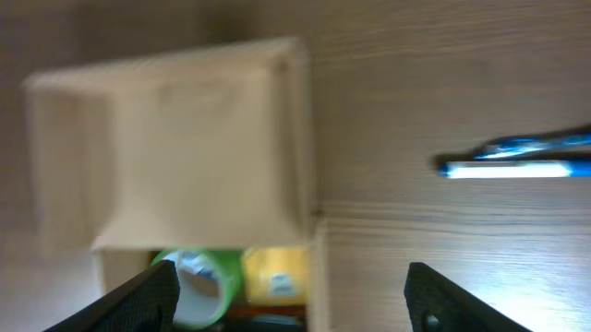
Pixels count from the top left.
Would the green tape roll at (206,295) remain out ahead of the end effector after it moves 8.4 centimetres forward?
yes
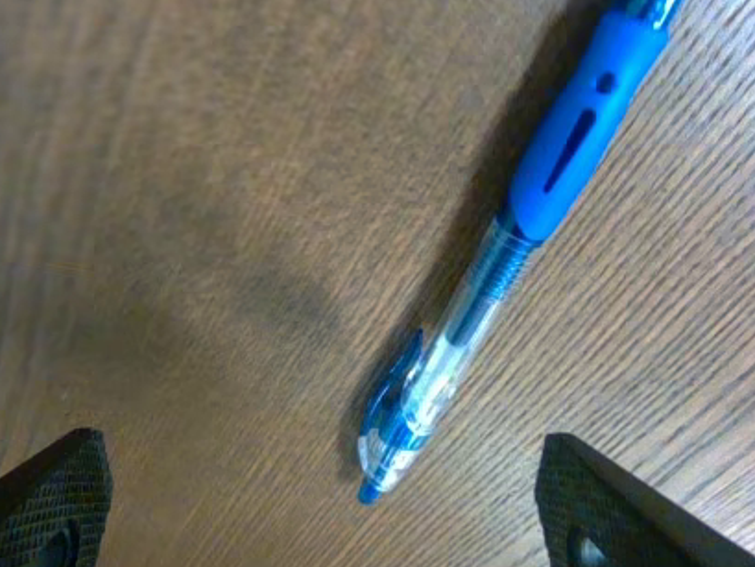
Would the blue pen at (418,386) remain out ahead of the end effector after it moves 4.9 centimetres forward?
no
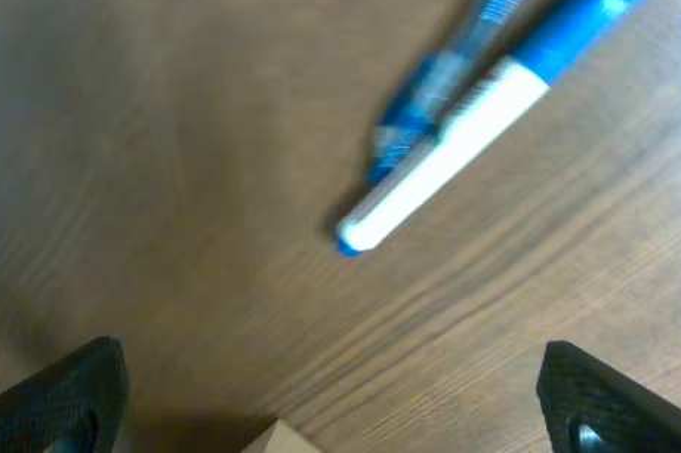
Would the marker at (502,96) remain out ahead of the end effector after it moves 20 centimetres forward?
no
